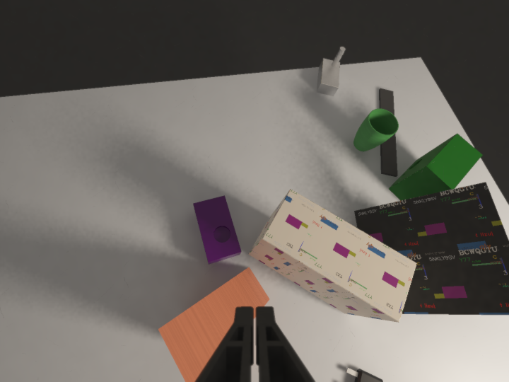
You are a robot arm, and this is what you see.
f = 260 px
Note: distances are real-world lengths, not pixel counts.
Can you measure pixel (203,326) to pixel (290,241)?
131 mm.

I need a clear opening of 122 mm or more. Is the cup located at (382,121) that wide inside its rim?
No.

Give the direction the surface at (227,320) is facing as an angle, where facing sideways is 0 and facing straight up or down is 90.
34 deg.

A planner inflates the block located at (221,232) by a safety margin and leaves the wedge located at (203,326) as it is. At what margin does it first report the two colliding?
25 mm.

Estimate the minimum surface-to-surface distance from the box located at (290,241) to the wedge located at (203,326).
17 mm.

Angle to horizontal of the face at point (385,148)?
2 deg.

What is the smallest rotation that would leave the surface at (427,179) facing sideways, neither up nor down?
0 deg.

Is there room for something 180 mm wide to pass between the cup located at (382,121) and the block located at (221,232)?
Yes.

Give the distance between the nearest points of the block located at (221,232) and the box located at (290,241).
14 mm.

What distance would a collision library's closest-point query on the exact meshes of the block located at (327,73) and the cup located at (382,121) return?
102 mm.

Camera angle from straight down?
22 deg.

